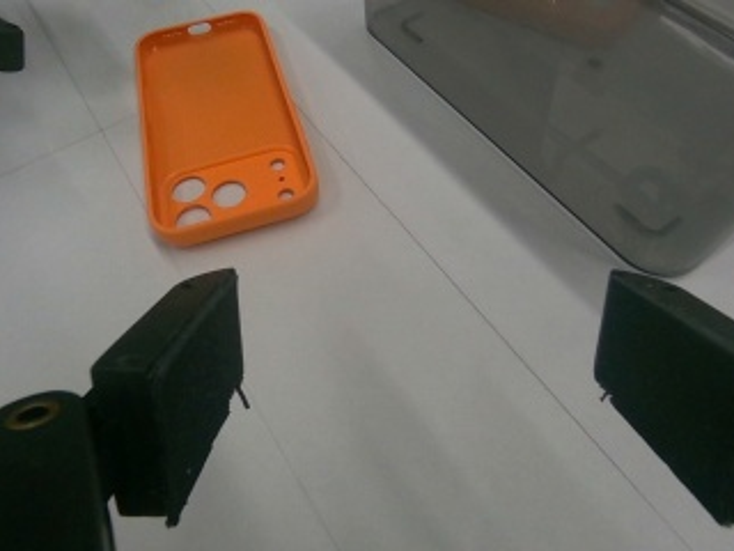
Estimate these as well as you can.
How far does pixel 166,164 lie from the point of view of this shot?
9.7 inches.

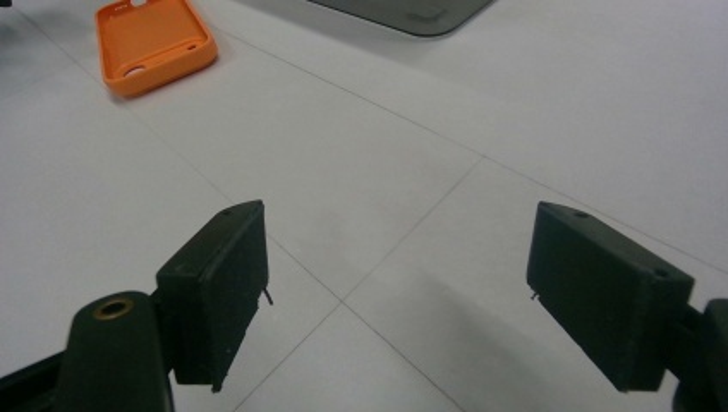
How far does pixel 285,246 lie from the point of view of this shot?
6.3 inches.

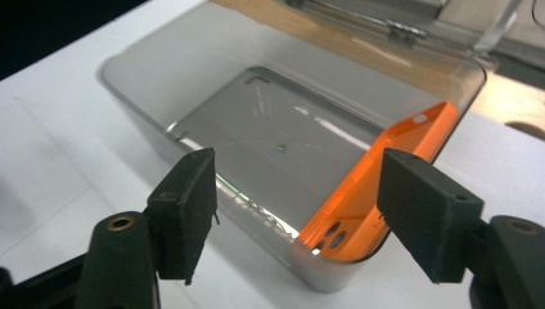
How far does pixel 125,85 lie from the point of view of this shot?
9.2 inches.

